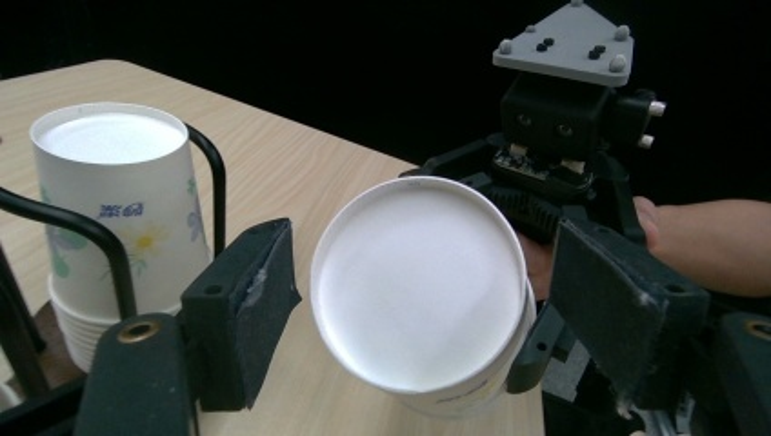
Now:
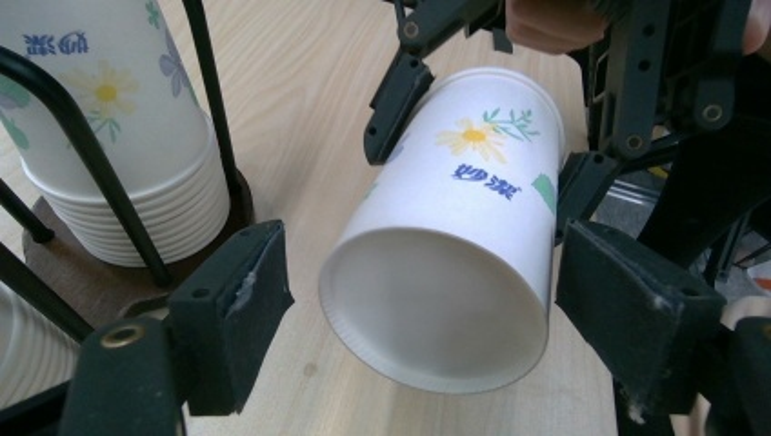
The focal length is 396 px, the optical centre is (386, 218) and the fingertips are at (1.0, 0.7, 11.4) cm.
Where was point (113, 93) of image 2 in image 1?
[149, 242]
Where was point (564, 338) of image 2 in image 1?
out of view
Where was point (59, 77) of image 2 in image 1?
[115, 231]
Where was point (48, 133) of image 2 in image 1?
[89, 268]
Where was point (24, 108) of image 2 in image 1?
[79, 249]
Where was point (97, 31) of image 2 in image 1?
[151, 201]
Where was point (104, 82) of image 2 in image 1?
[145, 235]
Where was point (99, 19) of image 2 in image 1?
[155, 193]
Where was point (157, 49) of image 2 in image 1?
[188, 209]
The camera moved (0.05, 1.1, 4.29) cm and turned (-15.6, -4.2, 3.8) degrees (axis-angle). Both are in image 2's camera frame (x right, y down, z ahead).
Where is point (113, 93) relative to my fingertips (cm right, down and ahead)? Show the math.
In image 1: (149, 242)
Lens distortion: small
Corrected for the turn = (149, 242) rotated by (15.6, 4.2, -3.8) degrees = (182, 149)
Shift in x = 182 - 113 = 69 px
Pixels from centre = 182 - 386 = -204 px
Depth = (focal length × move right - pixels from centre × move ahead) / shift = (396 × 0.05 - (-204) × 4.29) / 69 = (19.8 - (-875.16)) / 69 = 894.96 / 69 = 13.0 cm
Right of the camera ≈ -9.1 cm
Down from the camera ≈ -4.2 cm
Offset = (right, down, depth) - fingertips = (-9.1, -4.2, 13.0) - (1.0, 0.7, 11.4) = (-10.1, -4.9, 1.6) cm
Between the fingers? no
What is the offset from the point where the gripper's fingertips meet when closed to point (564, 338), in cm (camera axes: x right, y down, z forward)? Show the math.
In image 1: out of view, so can't triangulate
Estimated depth ≈ 22.0 cm
Right of the camera ≈ 10.0 cm
Down from the camera ≈ 6.8 cm
Offset = (right, down, depth) - fingertips = (10.0, 6.8, 22.0) - (1.0, 0.7, 11.4) = (9.0, 6.1, 10.6) cm
Between the fingers? no
